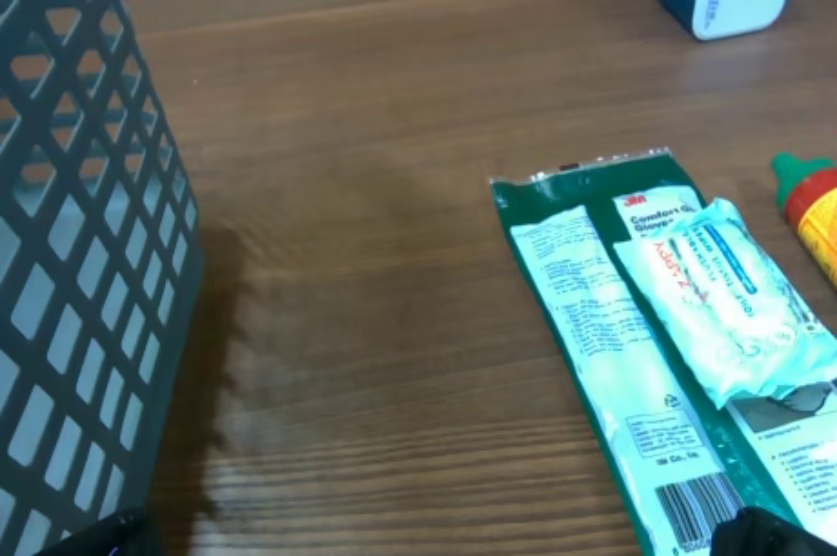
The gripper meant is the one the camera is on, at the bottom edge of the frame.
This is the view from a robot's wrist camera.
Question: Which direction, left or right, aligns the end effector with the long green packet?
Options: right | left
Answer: right

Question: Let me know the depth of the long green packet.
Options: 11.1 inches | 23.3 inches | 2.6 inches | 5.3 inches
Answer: 11.1 inches

